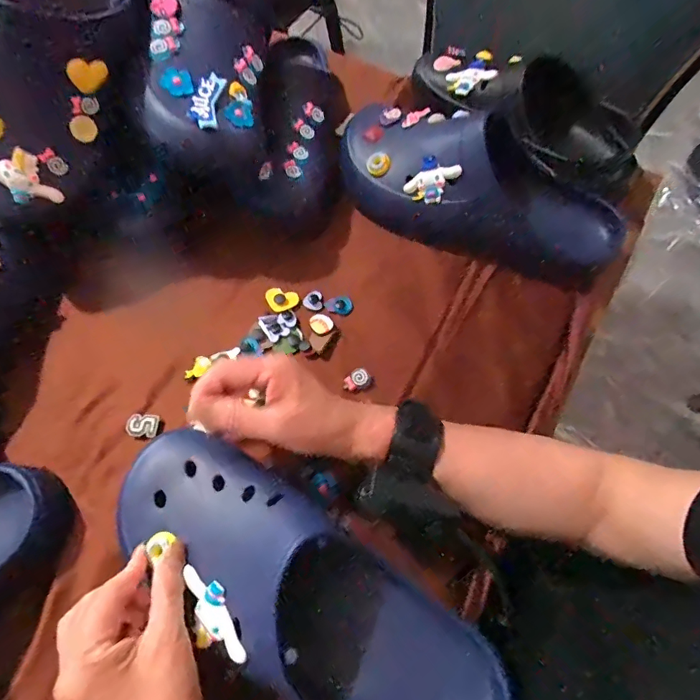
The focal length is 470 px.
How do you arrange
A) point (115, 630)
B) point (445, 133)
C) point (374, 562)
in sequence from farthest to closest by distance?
1. point (445, 133)
2. point (374, 562)
3. point (115, 630)

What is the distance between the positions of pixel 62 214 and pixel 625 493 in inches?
20.89

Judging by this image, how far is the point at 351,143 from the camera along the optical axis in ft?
1.621

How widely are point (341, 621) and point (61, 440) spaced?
0.278 m

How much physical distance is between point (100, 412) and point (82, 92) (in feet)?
0.875

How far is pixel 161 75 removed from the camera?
389mm

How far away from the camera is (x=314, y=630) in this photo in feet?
1.058

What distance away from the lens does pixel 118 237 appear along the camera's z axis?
0.473 m

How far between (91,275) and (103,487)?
21.5 centimetres

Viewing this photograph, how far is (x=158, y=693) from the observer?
269 millimetres

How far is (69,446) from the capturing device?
0.403m

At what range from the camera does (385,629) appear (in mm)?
324

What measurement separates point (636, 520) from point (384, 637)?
7.33 inches

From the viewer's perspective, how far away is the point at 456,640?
1.033 feet

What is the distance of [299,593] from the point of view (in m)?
0.331

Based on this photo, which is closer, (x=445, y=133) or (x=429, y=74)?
(x=445, y=133)

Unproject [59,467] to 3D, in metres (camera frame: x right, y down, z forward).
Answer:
(-0.244, 0.099, 0.393)

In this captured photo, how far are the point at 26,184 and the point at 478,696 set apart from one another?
1.668 ft

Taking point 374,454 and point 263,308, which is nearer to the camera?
point 374,454

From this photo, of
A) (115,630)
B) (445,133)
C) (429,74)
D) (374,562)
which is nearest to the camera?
(115,630)

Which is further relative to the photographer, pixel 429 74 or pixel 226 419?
pixel 429 74

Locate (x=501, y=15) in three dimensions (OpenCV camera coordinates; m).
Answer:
(0.169, -0.372, 0.522)

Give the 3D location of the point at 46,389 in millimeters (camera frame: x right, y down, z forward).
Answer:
(-281, 37, 435)
